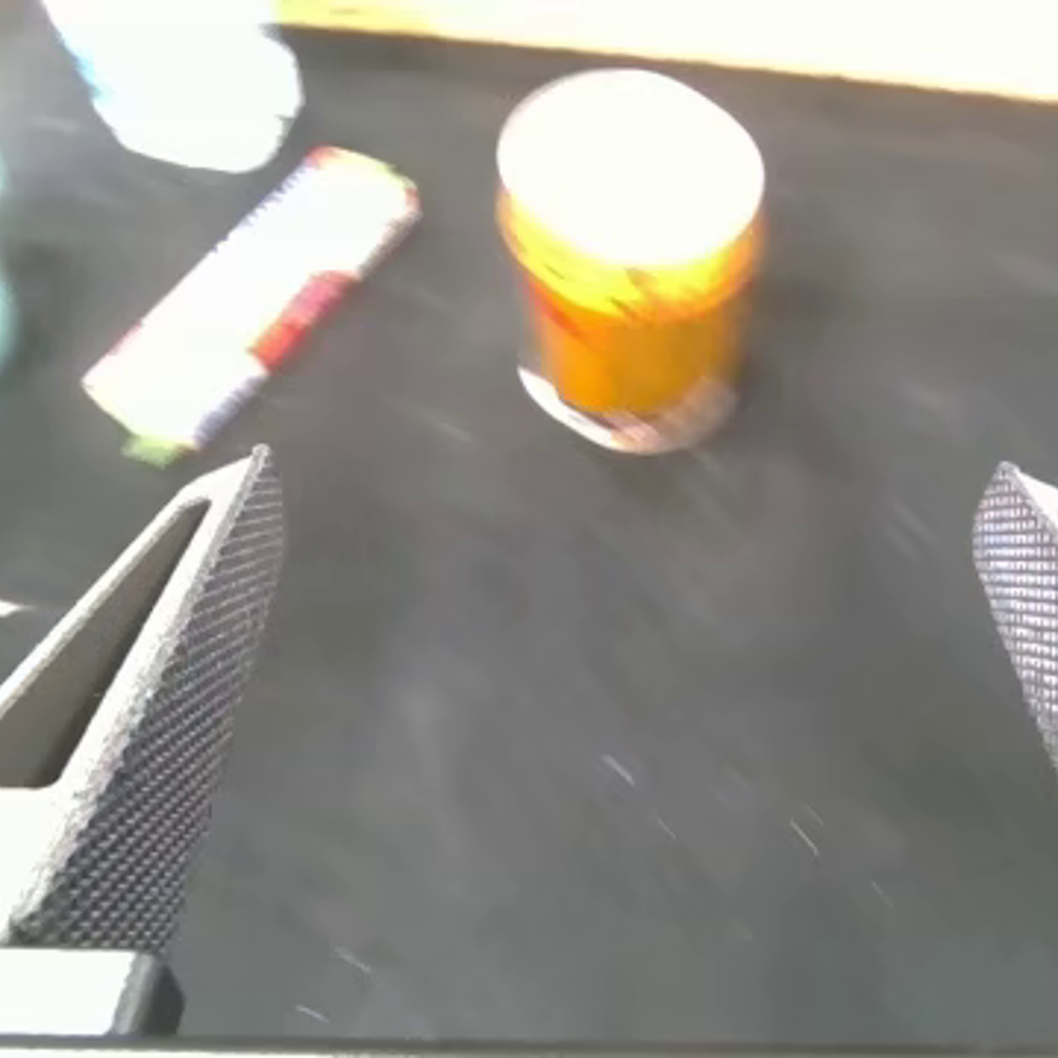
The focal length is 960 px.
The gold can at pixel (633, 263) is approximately 7cm in width.
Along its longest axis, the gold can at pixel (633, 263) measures 11cm.
